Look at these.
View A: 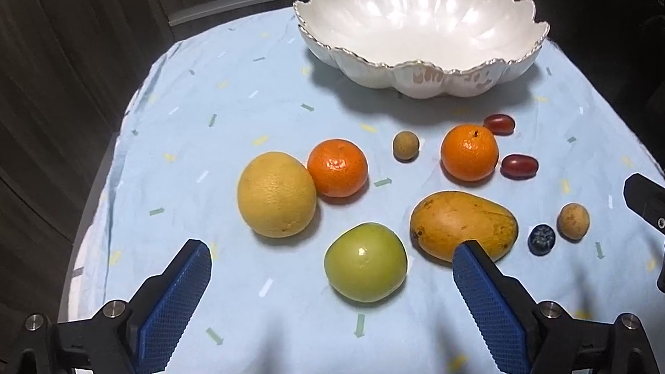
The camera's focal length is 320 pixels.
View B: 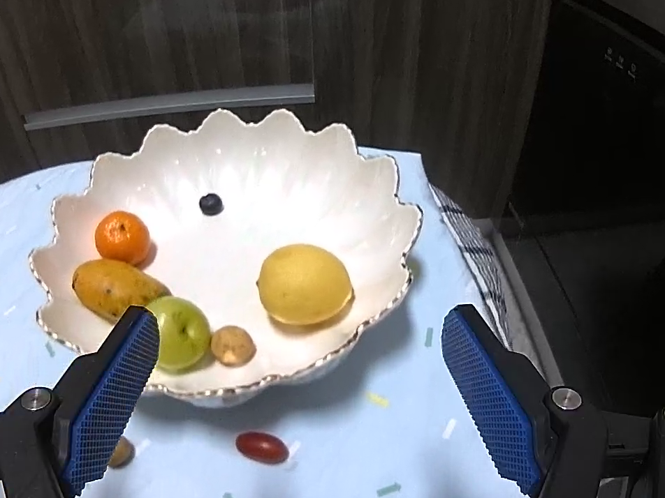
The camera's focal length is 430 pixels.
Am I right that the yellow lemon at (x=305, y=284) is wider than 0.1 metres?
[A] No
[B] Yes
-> A
